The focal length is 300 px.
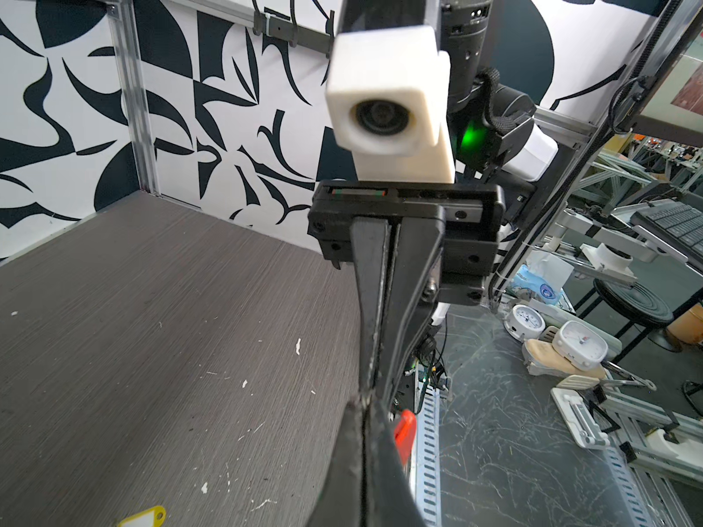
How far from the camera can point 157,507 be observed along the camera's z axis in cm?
37.4

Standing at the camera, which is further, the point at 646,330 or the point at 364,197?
the point at 646,330

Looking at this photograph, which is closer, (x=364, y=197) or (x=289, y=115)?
(x=364, y=197)

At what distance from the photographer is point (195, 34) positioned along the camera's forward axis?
2.096 feet

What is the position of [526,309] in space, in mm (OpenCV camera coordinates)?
(448, 110, 742)

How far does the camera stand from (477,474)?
47.9 centimetres

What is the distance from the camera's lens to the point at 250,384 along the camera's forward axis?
50.8 cm

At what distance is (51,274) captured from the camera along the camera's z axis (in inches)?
22.66

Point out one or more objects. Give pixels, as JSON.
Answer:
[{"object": "yellow key tag", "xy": [144, 517]}]

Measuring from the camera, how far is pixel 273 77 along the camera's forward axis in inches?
25.64

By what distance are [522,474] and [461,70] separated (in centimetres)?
58.7

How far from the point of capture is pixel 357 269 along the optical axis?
0.140 meters

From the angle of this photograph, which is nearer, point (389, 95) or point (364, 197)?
point (389, 95)

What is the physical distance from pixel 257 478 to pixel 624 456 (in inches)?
26.30

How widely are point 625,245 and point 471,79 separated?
0.696 m

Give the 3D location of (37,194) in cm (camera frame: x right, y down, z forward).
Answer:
(-63.3, -13.1, 61.5)

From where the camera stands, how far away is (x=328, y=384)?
53.7 centimetres

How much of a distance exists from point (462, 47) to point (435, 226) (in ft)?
0.343
